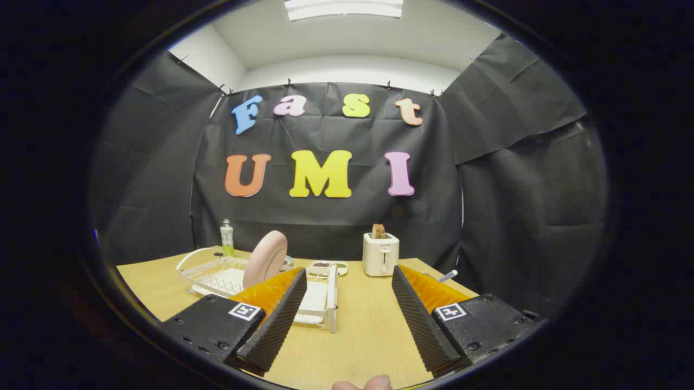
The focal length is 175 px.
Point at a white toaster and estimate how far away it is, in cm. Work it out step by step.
Location: (381, 253)
Edge pixels: (362, 254), (399, 254)
Size in the image = 399 - 362 = 37 px
True size ≈ 13.3 cm
Depth = focal length × true size / size in the image = 175 × 13.3 / 37 = 62.9 cm
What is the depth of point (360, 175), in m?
1.00
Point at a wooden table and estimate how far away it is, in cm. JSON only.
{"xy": [358, 326], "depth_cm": 25.9}
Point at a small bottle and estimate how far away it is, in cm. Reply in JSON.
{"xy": [227, 238], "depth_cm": 60.1}
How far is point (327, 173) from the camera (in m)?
0.98
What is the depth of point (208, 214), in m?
0.82
